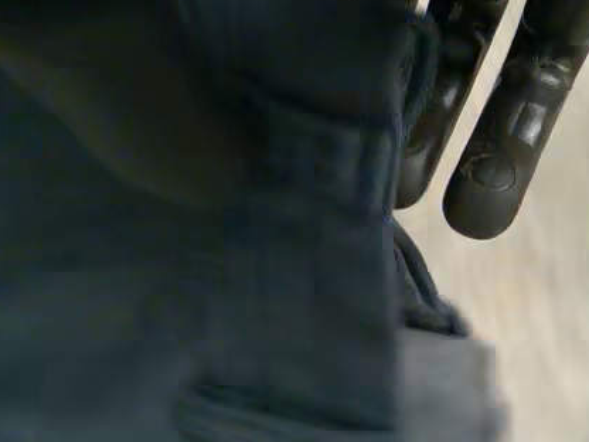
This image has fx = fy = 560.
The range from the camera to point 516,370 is 60.0 centimeters.
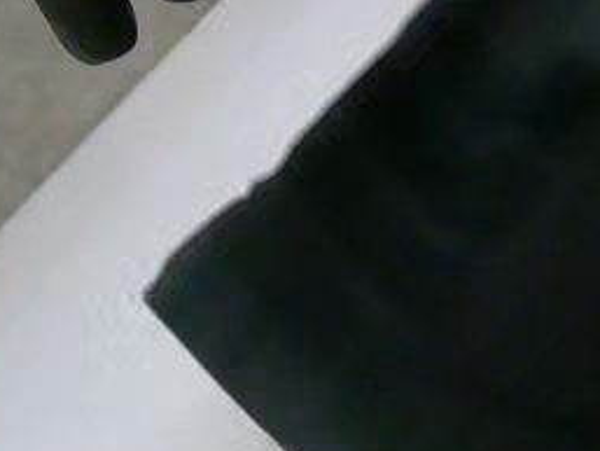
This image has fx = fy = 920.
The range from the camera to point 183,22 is 65.3 centimeters.
